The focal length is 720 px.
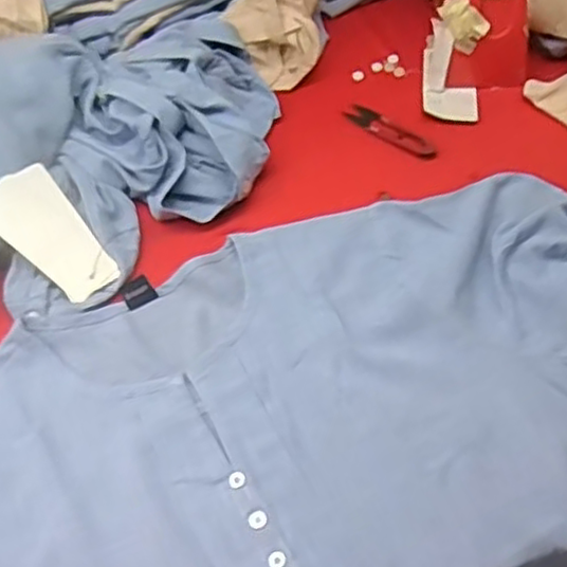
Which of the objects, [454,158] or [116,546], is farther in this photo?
[454,158]

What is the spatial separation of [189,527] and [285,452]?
0.080 m

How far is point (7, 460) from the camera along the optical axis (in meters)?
0.509

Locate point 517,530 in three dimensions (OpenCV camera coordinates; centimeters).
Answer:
(14.9, 15.7, 44.3)

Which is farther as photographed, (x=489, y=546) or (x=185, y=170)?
(x=185, y=170)

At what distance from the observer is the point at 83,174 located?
2.075ft

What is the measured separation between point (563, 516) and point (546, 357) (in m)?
0.116

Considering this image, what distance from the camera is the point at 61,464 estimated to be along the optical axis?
0.502m

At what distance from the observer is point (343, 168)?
2.147ft

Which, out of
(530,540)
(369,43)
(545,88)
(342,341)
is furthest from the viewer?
(369,43)

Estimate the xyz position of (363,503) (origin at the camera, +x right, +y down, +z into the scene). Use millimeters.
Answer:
(52, 144, 464)

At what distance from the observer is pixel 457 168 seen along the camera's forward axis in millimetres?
635

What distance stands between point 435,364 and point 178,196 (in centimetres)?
26.9

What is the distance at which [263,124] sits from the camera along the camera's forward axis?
2.268 feet

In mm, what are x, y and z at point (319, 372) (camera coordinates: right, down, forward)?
(27, 65, 522)

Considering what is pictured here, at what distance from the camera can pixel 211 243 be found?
1.991ft

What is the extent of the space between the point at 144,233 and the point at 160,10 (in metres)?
0.272

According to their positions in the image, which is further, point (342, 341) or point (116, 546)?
point (342, 341)

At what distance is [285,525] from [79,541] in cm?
13.6

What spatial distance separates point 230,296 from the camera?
0.577 metres

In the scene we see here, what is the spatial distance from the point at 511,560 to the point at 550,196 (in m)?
0.302

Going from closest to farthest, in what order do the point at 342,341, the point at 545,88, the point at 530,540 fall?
the point at 530,540 → the point at 342,341 → the point at 545,88

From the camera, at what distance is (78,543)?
46.9 cm
